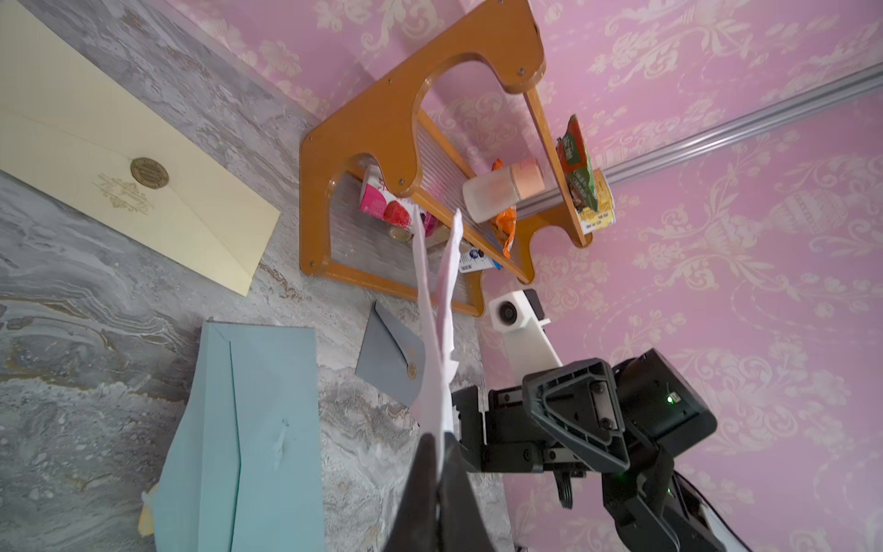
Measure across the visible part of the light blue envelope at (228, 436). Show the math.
Physical size ≈ 12.9 cm
Edges: (174, 436), (320, 436)
Size in the image = 320 - 174 = 146 px
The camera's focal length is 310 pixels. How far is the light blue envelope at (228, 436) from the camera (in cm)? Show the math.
Depth = focal length * physical size / size in the image = 310 * 12.9 / 146 = 27.4 cm
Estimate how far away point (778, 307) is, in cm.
56.8
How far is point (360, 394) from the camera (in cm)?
39.5
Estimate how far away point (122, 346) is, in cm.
21.7
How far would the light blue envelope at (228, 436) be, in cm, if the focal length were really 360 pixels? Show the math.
Depth = focal length * physical size / size in the image = 360 * 12.9 / 146 = 31.8 cm
